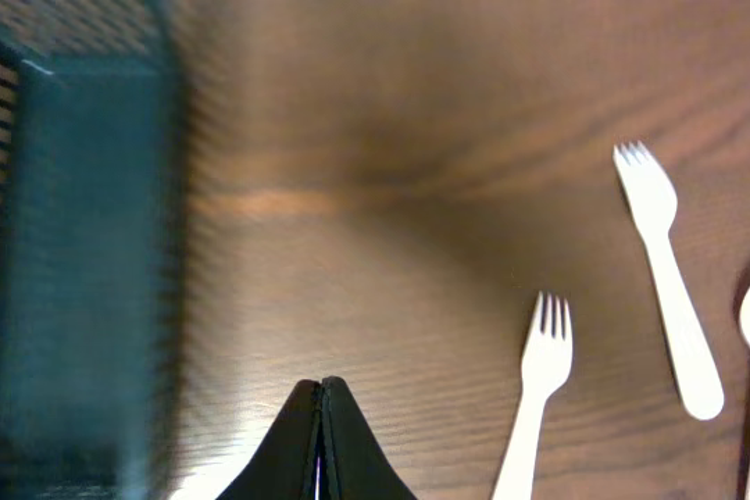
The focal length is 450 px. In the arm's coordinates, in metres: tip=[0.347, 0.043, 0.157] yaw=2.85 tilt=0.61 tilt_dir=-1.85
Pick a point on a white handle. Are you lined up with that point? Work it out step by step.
White handle: at (700, 389)
Where the gripper would land if lowered straight down: (319, 360)
Error right in the picture ≈ 0.219 m
Error up in the picture ≈ -0.015 m
Picture right, in the arm's axes = (cos(yaw), sin(yaw)) = (cos(2.85), sin(2.85)) = (-0.958, 0.287)
Picture up, in the arm's axes = (-sin(yaw), cos(yaw)) = (-0.287, -0.958)
Move = error right × picture right + error up × picture up = 0.219 × (-0.958, 0.287) + (-0.015) × (-0.287, -0.958) = (-0.205, 0.077) m
Goal = tip + move = (0.347, 0.043) + (-0.205, 0.077) = (0.142, 0.120) m
Distance to move = √((-0.205)² + 0.077²) = 0.219 m
Lined up (within 0.02 m)? 0.219 ≥ 0.02, so no
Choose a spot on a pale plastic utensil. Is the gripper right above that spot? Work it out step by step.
Pale plastic utensil: at (650, 192)
Where the gripper would land if lowered straight down: (319, 360)
Error right in the picture ≈ 0.200 m
Error up in the picture ≈ 0.101 m
Picture right, in the arm's axes = (cos(yaw), sin(yaw)) = (cos(2.85), sin(2.85)) = (-0.958, 0.287)
Picture up, in the arm's axes = (-sin(yaw), cos(yaw)) = (-0.287, -0.958)
Move = error right × picture right + error up × picture up = 0.200 × (-0.958, 0.287) + 0.101 × (-0.287, -0.958) = (-0.221, -0.039) m
Goal = tip + move = (0.347, 0.043) + (-0.221, -0.039) = (0.126, 0.004) m
Distance to move = √((-0.221)² + (-0.039)²) = 0.224 m
Lined up (within 0.02 m)? 0.224 ≥ 0.02, so no
